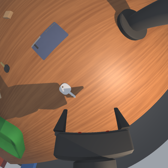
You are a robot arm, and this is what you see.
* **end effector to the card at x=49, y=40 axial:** 12 cm.
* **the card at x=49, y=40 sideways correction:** Left by 9 cm.
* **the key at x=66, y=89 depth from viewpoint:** 21 cm.
